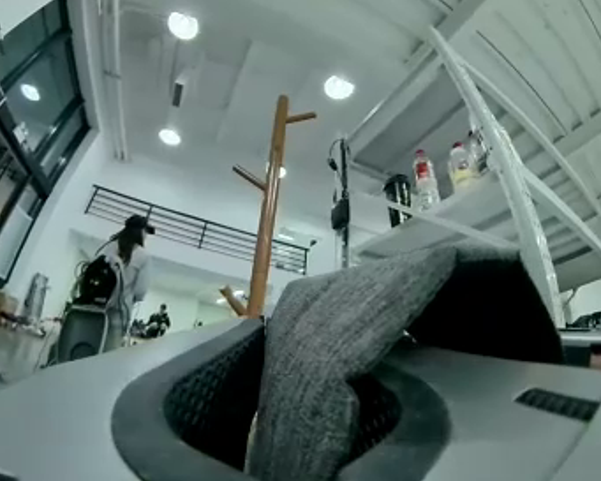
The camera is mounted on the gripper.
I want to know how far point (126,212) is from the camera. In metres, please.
5.18 m
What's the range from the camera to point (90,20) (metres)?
2.34 m
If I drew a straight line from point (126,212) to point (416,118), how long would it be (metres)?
6.09 m
